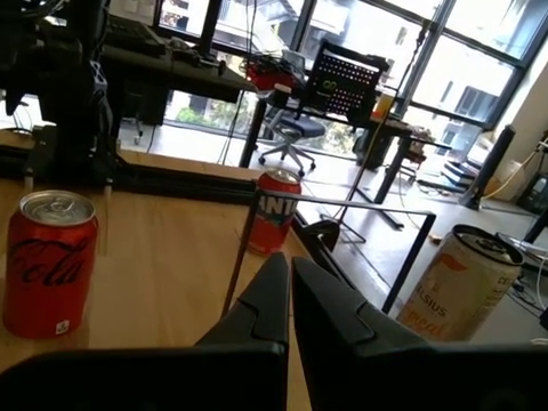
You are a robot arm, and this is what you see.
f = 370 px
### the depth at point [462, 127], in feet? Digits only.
15.8

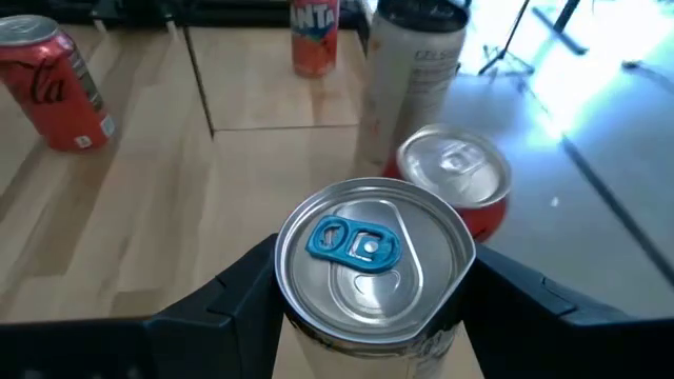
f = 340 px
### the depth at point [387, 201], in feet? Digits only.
0.3

